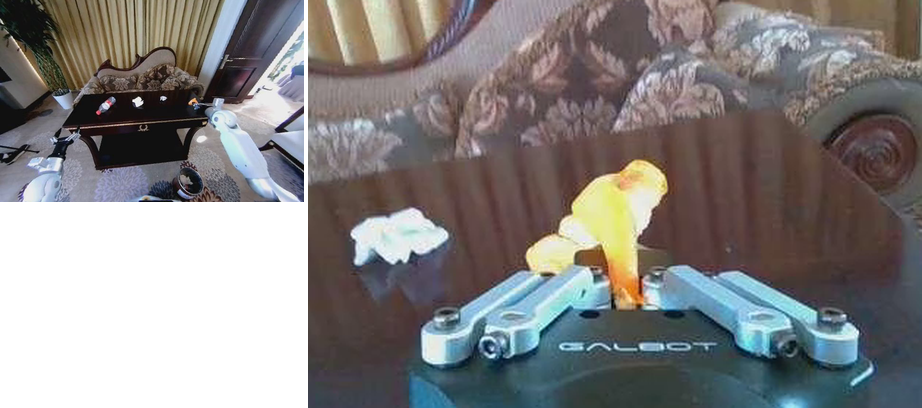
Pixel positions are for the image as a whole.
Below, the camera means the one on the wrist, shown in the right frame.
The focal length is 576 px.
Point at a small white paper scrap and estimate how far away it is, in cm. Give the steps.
Position in the image: (399, 234)
Edge pixels: (353, 249), (441, 227)
Size in pixels = √((441 - 353)² + (249 - 227)²) = 91 px
Physical size ≈ 6.8 cm
Distance = focal length × physical size / size in pixels = 576 × 6.8 / 91 = 43.0 cm
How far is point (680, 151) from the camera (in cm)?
55.3
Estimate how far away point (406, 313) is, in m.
0.383
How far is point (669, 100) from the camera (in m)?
1.139
